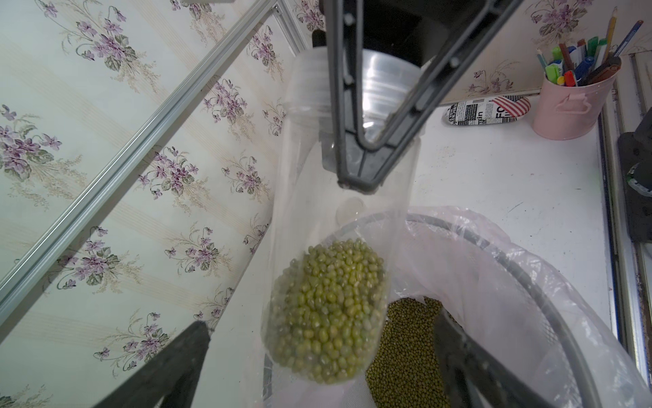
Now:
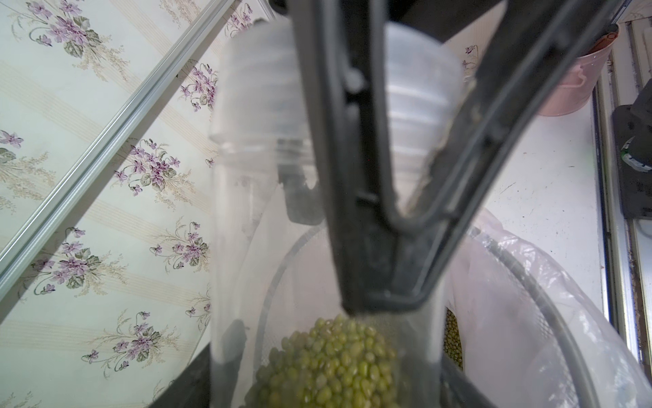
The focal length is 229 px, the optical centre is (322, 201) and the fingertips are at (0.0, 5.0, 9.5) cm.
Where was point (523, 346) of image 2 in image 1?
[530, 353]
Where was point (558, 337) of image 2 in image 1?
[562, 342]
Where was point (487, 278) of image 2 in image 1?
[496, 287]
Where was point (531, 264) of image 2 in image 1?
[537, 274]
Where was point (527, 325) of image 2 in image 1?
[533, 333]
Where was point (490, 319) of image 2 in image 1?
[499, 326]
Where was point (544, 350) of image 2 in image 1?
[549, 354]
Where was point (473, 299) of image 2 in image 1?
[482, 306]
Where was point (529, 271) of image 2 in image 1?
[535, 281]
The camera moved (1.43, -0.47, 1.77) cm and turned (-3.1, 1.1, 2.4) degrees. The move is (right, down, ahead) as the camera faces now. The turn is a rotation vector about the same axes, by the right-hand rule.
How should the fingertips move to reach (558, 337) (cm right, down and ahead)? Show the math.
Match in image 1: (562, 342)
Lens distortion: small
With the camera's turn undone = (562, 342) rotated by (3.1, -1.1, -2.4) degrees = (551, 313)
Parallax in y = 313 - 337 = -24 px
Pixels from centre = 313 - 201 = 112 px
Depth = (focal length × move down - pixels from centre × move ahead) / parallax = (229 × (-0.47) - 112 × 1.77) / (-24) = (-107.63 - 198.24) / (-24) = -305.87 / (-24) = 12.7 cm
Right of the camera ≈ 13.2 cm
Down from the camera ≈ 7.1 cm
Offset = (right, down, depth) - fingertips = (13.2, 7.1, 12.7) - (0.0, 5.0, 9.5) = (13.2, 2.1, 3.2) cm
Would the fingertips close on that exact spot? no
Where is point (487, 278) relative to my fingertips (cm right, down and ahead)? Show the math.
Match in image 1: (496, 287)
Lens distortion: small
With the camera's turn undone = (496, 287) rotated by (3.1, -1.1, -2.4) degrees = (489, 265)
Parallax in y = 265 - 278 = -13 px
Pixels from centre = 265 - 201 = 64 px
Depth = (focal length × move down - pixels from centre × move ahead) / parallax = (229 × (-0.47) - 64 × 1.77) / (-13) = (-107.63 - 113.28) / (-13) = -220.91 / (-13) = 17.0 cm
Right of the camera ≈ 12.3 cm
Down from the camera ≈ 5.4 cm
Offset = (right, down, depth) - fingertips = (12.3, 5.4, 17.0) - (0.0, 5.0, 9.5) = (12.3, 0.4, 7.5) cm
Would the fingertips close on that exact spot? no
